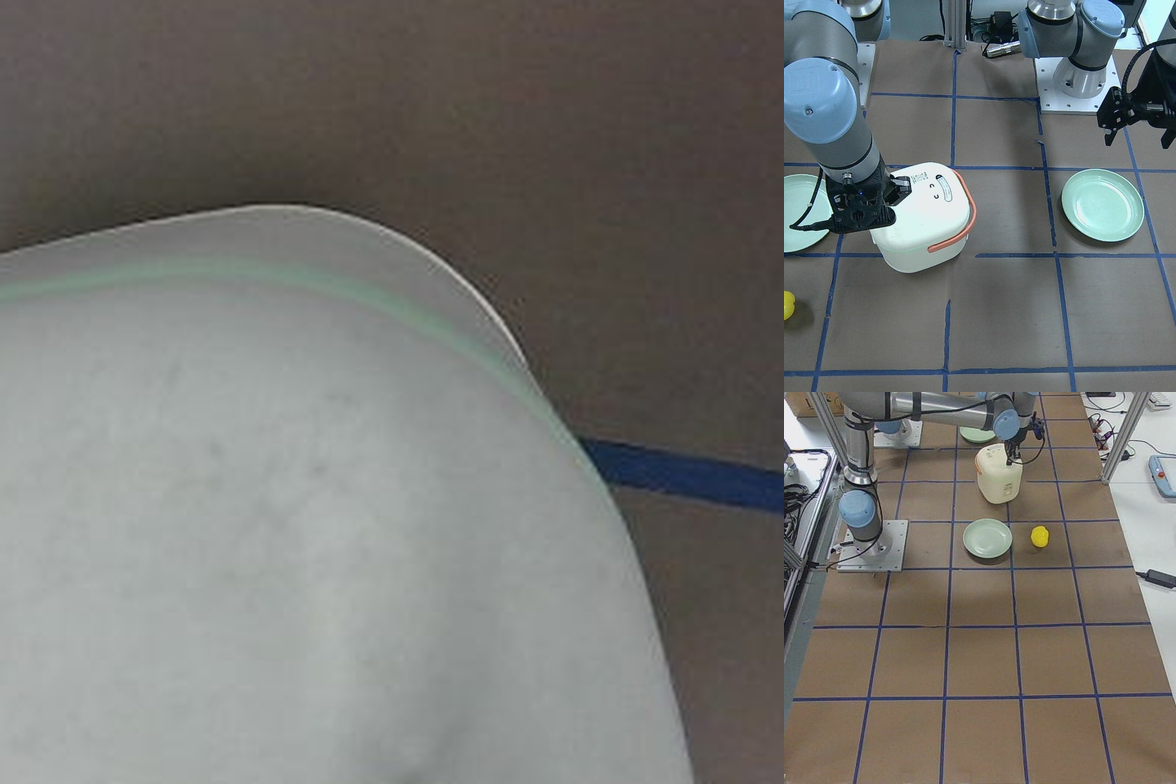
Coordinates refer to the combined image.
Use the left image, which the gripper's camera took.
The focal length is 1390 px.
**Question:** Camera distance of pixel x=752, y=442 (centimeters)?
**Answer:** 33.6 centimeters

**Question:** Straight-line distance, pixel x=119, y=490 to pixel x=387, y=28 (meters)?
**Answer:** 0.194 meters

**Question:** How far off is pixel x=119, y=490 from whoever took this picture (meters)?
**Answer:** 0.148 meters

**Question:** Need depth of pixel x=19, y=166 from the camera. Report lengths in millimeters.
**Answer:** 324 millimeters

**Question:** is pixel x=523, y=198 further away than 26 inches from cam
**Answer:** No

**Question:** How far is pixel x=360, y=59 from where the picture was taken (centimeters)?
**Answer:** 31.8 centimeters

